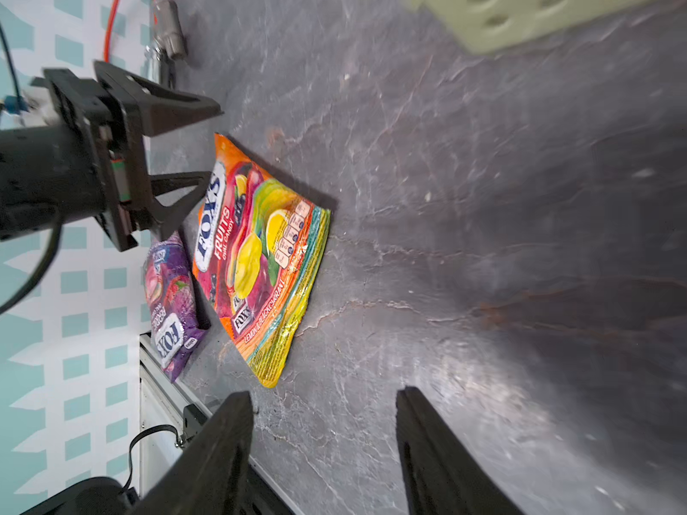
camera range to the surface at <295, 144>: 203 millimetres
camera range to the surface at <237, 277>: 232 millimetres
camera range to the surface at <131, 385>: 465 millimetres
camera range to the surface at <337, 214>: 181 millimetres
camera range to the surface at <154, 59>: 323 millimetres
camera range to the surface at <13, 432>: 362 millimetres
